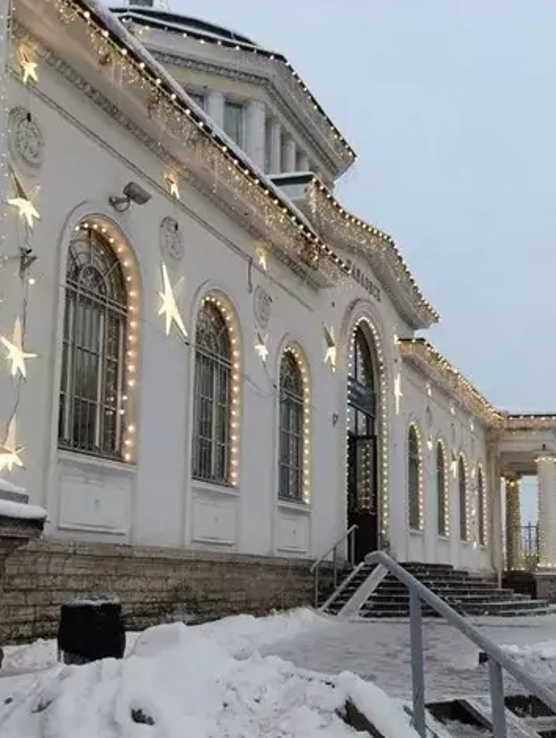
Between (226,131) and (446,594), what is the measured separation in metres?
10.2

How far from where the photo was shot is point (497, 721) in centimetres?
473

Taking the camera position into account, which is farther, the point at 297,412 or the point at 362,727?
the point at 297,412

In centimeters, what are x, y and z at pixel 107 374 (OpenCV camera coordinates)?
(-186, 7, 1077)

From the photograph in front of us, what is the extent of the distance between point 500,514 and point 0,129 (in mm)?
27437

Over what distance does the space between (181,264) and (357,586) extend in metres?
6.43

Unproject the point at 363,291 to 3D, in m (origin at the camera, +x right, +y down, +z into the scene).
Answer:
(1.65, -1.48, 18.74)

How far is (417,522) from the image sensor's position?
73.2ft

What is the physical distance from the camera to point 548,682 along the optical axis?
674 centimetres

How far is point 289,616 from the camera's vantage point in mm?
13291

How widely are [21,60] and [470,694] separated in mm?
7007

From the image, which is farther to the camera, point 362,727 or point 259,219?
point 259,219

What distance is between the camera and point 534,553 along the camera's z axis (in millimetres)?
34948

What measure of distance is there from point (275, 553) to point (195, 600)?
2.57 metres

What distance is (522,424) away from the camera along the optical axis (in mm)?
31242

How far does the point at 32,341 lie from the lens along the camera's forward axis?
926 cm

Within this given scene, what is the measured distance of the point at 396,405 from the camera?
20.4 meters

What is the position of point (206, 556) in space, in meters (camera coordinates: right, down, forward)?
(-0.88, 2.32, 11.95)

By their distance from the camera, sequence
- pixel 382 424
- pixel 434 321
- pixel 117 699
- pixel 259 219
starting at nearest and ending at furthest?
pixel 117 699 < pixel 259 219 < pixel 382 424 < pixel 434 321

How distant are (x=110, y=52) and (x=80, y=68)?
38cm

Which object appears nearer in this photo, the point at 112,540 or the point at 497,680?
the point at 497,680

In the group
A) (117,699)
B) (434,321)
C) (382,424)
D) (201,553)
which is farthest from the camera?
(434,321)

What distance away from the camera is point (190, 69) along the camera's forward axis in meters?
20.2
